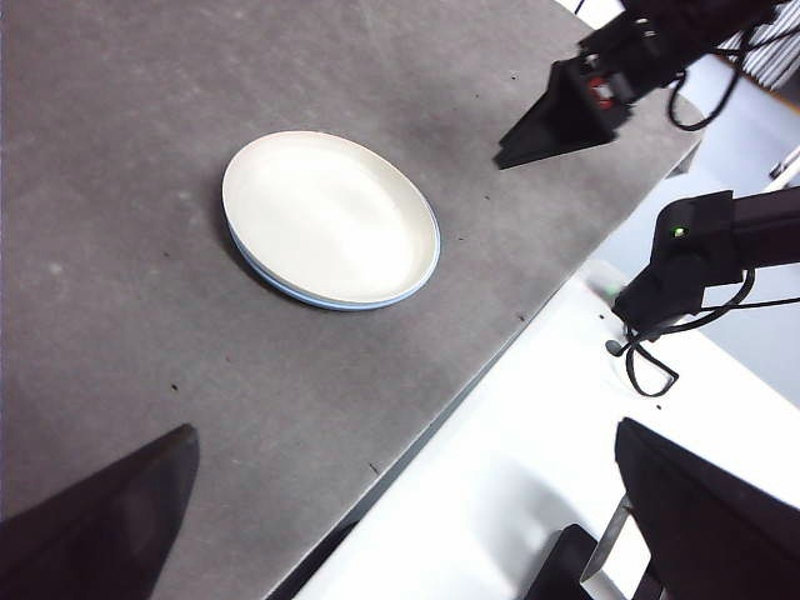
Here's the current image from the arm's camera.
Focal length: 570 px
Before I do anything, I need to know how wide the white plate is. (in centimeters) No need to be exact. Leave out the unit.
21
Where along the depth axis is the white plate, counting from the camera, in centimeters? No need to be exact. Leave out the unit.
55
